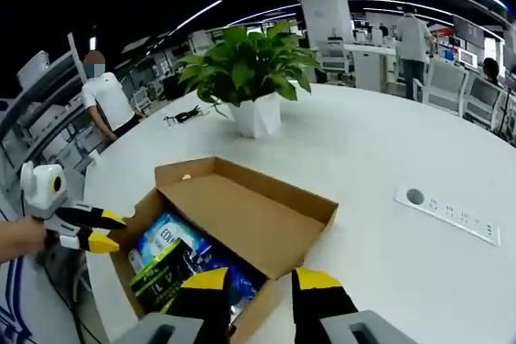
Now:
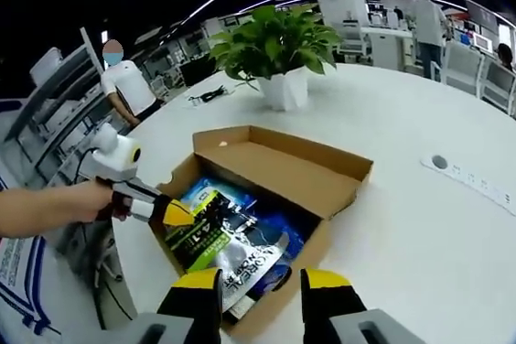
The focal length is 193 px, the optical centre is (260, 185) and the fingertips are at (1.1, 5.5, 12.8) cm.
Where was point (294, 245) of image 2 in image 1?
[244, 297]
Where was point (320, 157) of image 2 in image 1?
[284, 197]
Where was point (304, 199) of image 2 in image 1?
[257, 252]
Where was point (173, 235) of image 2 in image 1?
[137, 280]
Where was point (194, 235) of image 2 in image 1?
[157, 284]
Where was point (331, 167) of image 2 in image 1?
[295, 208]
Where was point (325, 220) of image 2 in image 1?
[272, 280]
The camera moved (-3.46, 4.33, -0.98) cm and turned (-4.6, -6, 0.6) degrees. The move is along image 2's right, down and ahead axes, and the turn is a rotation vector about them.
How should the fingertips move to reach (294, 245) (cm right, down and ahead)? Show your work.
In image 1: (244, 297)
Lens distortion: too large to triangulate
Estimated depth ≈ 21.5 cm
Right of the camera ≈ 3.9 cm
Down from the camera ≈ 7.0 cm
From the fingertips = (right, down, depth) - fingertips = (3.9, 7.0, 21.5) - (1.1, 5.5, 12.8) = (2.8, 1.5, 8.7) cm
Between the fingers? no
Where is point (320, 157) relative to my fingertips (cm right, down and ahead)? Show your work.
In image 1: (284, 197)
Lens distortion: small
Corrected for the turn = (284, 197) rotated by (4.6, 6, -0.6) degrees = (305, 181)
Parallax in y = 181 - 157 = 24 px
Pixels from centre = 181 - 185 = -4 px
Depth = (focal length * move down - pixels from centre * move ahead) / parallax = (193 * 4.33 - (-4) * (-0.98)) / 24 = (835.69 - 3.92) / 24 = 831.77 / 24 = 34.7 cm
Right of the camera ≈ 11.2 cm
Down from the camera ≈ -5.2 cm
From the fingertips = (right, down, depth) - fingertips = (11.2, -5.2, 34.7) - (1.1, 5.5, 12.8) = (10.1, -10.7, 21.9) cm
Between the fingers? no
